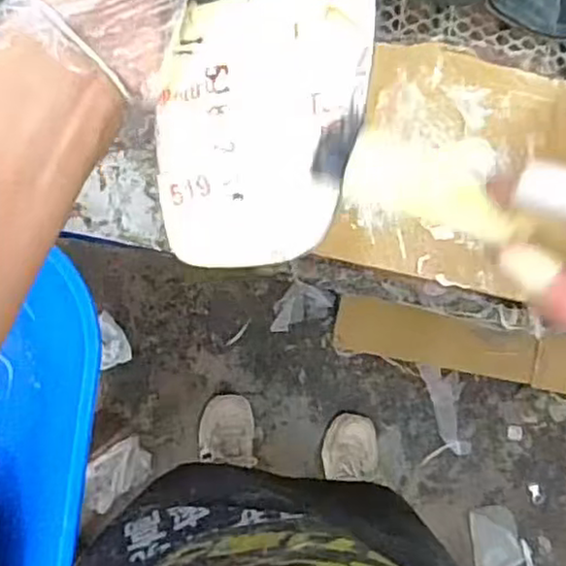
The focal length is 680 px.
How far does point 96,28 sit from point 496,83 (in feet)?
1.416

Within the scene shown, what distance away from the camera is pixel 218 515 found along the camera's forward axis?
522 millimetres

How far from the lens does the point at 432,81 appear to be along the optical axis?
563 mm

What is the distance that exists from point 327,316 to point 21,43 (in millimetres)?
1148

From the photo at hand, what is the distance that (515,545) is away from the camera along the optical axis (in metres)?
1.320

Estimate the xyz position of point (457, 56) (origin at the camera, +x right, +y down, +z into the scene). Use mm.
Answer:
(147, -192, 569)

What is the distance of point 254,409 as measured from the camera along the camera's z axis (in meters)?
1.324

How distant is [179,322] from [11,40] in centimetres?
111.7

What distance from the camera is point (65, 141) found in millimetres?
239

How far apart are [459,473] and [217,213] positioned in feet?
4.050

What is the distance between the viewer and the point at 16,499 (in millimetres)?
651

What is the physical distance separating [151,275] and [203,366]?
0.203 m

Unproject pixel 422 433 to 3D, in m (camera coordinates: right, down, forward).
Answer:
(0.272, 0.291, 1.347)

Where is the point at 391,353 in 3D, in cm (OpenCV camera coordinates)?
(21.3, 13.7, 134.8)

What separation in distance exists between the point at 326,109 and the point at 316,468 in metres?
1.164

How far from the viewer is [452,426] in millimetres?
1355

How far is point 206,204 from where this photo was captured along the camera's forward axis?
251mm

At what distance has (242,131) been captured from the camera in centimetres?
24.1
